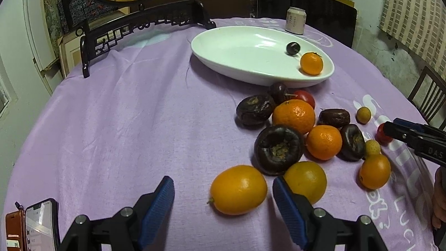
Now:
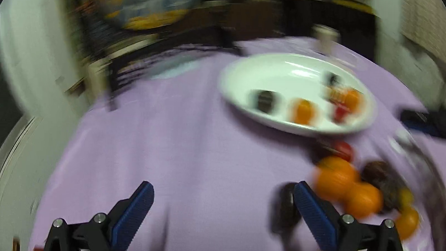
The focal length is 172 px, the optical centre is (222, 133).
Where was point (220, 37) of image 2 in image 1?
[194, 12]
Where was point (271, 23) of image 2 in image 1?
[247, 6]
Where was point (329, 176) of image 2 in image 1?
[288, 111]
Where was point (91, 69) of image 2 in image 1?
[66, 48]
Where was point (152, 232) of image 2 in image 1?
[116, 172]
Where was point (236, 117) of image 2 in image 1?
[204, 75]
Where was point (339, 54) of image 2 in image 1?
[307, 34]
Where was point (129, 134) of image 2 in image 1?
[101, 92]
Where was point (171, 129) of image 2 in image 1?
[141, 84]
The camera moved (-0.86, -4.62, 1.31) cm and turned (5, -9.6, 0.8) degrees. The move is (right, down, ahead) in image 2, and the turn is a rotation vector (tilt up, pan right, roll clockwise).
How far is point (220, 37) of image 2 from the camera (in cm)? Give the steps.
Same point in image 1: (194, 12)
Lens distortion: too large to triangulate
Depth by eye ≈ 46.0 cm
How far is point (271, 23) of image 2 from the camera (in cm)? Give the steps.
Same point in image 1: (247, 6)
Lens distortion: too large to triangulate
Depth by eye ≈ 95.8 cm
